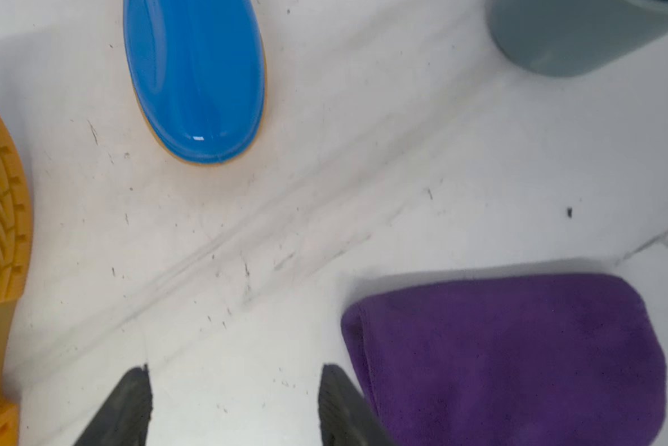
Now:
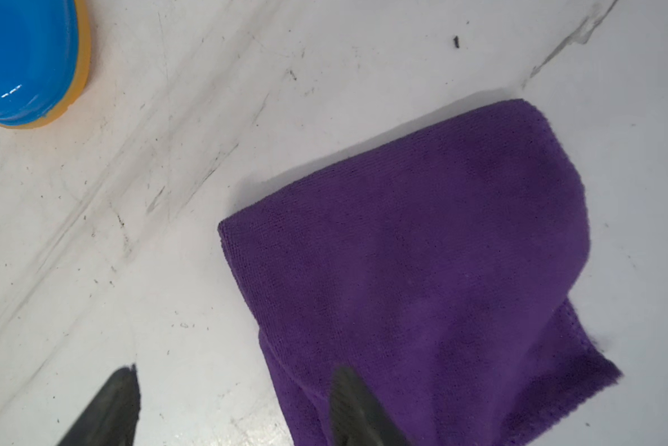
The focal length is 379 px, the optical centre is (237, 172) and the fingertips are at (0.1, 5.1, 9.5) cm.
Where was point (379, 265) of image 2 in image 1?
[493, 384]
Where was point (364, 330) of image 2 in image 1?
[477, 439]
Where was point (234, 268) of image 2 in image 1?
[358, 347]
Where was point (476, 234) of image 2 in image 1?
[580, 382]
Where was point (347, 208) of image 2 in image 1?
[468, 324]
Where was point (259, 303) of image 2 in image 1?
[385, 388]
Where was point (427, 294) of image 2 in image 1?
[535, 421]
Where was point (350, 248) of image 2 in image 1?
[468, 360]
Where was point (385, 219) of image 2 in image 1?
[498, 342]
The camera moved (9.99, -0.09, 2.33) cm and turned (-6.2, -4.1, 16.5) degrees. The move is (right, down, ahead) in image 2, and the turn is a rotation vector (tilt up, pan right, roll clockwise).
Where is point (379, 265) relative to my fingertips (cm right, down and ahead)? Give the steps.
Match in image 1: (493, 384)
Lens distortion: small
Without the rotation = (493, 384) rotated by (6.2, 4.1, -16.5) degrees = (568, 259)
Disparity in x = 568 − 379 = 189 px
Pixels from centre = 568 − 237 = 331 px
Depth = (focal length × move right − pixels from centre × move ahead) ÷ disparity = (379 × 9.99 − 331 × 2.33) ÷ 189 = (3786.21 − 771.23) ÷ 189 = 3014.98 ÷ 189 = 16.0 cm
Right of the camera ≈ 6.0 cm
Down from the camera ≈ 3.7 cm
Offset = (right, down, depth) − fingertips = (6.0, 3.7, 16.0) − (0.1, 5.1, 9.5) = (5.9, -1.4, 6.5) cm
Is that point where the fingertips would close? no
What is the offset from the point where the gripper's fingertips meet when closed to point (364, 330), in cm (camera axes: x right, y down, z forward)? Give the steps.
Match in image 1: (477, 439)
Lens distortion: small
Without the rotation = (477, 439) rotated by (6.2, 4.1, -16.5) degrees = (562, 314)
Disparity in x = 562 − 364 = 198 px
Pixels from centre = 562 − 237 = 325 px
Depth = (focal length × move right − pixels from centre × move ahead) ÷ disparity = (379 × 9.99 − 325 × 2.33) ÷ 198 = (3786.21 − 757.25) ÷ 198 = 3028.96 ÷ 198 = 15.3 cm
Right of the camera ≈ 5.1 cm
Down from the camera ≈ 6.0 cm
Offset = (right, down, depth) − fingertips = (5.1, 6.0, 15.3) − (0.1, 5.1, 9.5) = (5.0, 0.9, 5.8) cm
Is that point where the fingertips would close? no
